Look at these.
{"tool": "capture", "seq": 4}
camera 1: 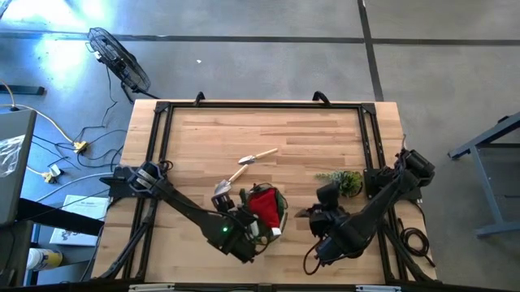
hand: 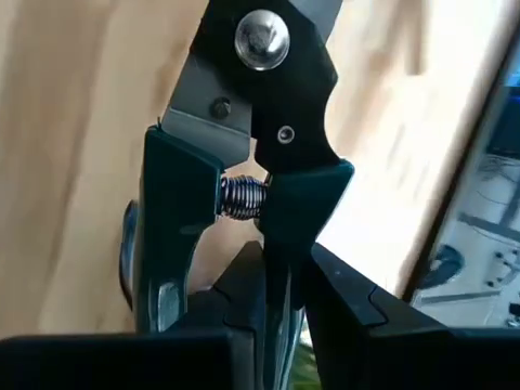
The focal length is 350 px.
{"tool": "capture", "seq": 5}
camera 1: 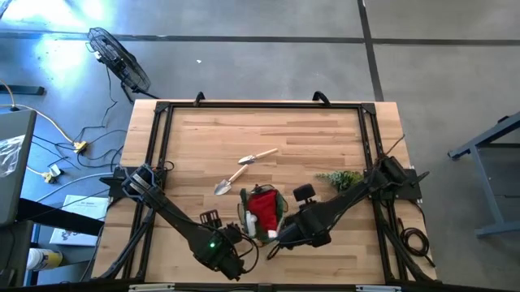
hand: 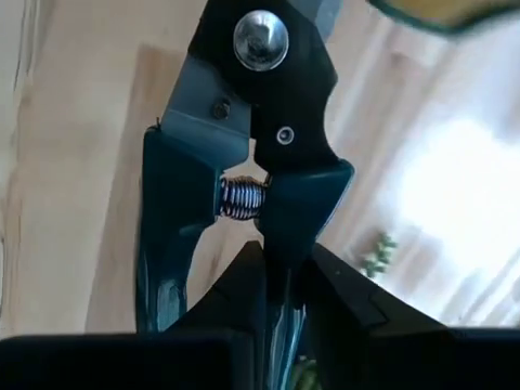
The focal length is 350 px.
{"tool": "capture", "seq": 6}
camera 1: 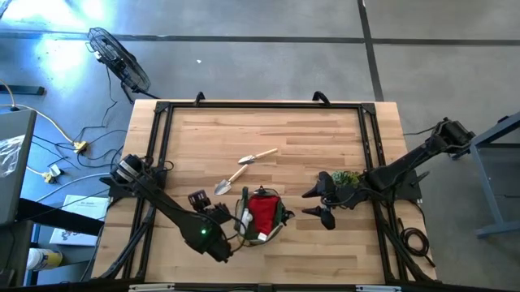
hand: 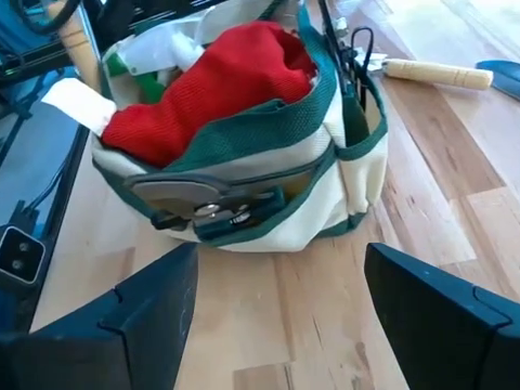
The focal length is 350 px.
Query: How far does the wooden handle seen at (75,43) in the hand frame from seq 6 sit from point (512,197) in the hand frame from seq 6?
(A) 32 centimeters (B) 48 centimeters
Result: A
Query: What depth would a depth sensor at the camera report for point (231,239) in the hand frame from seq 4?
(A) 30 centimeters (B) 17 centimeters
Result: A
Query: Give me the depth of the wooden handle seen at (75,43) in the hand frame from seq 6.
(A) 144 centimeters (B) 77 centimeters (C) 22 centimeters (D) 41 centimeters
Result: C
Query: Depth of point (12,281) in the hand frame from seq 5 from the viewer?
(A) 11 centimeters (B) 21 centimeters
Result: B
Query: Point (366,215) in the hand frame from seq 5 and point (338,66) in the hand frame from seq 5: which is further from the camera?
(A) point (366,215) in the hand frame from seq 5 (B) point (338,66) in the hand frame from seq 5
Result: A
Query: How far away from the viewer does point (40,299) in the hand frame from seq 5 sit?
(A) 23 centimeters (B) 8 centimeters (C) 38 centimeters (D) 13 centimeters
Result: A
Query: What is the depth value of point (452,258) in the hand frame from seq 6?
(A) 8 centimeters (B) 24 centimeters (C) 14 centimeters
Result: B
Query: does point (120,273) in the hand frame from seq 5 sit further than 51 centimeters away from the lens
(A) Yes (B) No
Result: B
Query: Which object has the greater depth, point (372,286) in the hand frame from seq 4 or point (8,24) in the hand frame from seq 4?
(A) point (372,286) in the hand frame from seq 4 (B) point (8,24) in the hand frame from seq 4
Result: B
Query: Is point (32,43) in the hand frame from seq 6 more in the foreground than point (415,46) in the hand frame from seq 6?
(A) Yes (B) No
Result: B
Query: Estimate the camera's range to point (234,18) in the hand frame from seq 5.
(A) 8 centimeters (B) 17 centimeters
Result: A
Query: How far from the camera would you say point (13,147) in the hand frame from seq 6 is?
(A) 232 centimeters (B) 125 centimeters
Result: A
